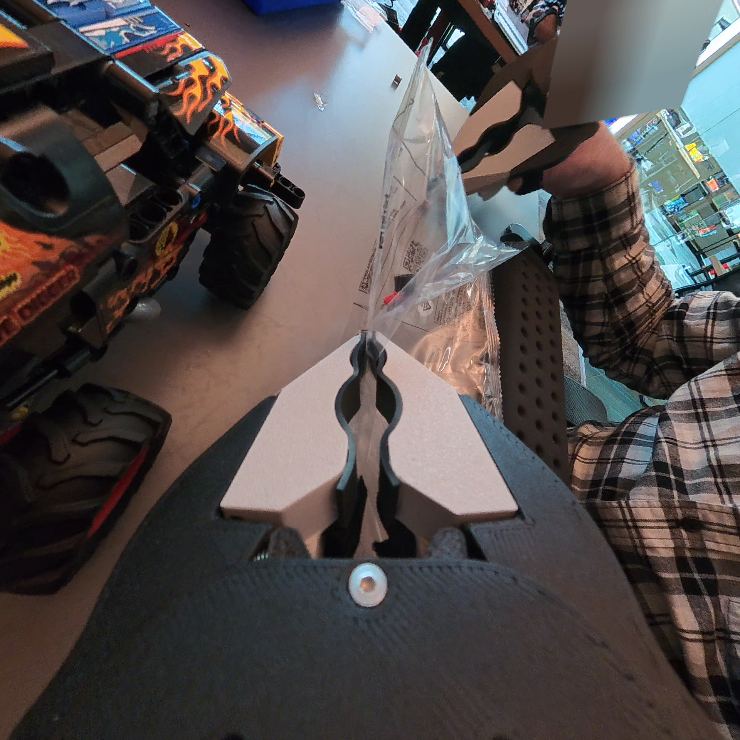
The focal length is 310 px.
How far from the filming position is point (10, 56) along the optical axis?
48 mm

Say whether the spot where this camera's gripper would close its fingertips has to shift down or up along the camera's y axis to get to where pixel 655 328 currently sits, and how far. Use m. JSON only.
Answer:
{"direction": "up", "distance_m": 0.037}

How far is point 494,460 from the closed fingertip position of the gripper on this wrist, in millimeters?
91

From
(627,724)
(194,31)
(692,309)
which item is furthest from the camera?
(692,309)

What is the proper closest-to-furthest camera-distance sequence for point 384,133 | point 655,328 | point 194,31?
point 194,31 → point 384,133 → point 655,328

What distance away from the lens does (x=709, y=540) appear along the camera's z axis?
0.731ft

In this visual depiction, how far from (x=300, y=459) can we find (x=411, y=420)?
31 mm

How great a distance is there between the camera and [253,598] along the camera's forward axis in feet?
0.156

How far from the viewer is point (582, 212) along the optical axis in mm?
349

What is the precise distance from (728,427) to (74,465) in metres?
0.417

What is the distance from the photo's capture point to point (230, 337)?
0.163 m

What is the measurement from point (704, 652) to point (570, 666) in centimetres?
29.6

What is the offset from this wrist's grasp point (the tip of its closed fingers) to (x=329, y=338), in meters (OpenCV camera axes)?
(-0.026, -0.004, 0.045)

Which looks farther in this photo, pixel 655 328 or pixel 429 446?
pixel 655 328

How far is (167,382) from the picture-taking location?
0.140 meters

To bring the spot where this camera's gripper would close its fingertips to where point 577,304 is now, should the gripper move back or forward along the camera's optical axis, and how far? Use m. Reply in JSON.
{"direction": "forward", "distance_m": 0.262}

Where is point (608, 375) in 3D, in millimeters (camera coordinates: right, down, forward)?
(349, 8, 455)

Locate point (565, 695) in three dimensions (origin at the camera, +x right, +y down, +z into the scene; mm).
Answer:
(25, 41, 39)

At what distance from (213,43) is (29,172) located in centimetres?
28.4

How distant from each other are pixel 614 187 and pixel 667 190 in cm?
486.5

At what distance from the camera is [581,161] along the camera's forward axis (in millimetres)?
298

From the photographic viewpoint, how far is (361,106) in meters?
0.314

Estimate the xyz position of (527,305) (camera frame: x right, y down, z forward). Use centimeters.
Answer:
(15.9, -6.5, 31.3)

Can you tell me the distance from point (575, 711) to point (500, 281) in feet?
1.071

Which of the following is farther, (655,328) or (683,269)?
(683,269)

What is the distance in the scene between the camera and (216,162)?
0.098 metres

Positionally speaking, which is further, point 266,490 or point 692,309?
point 692,309
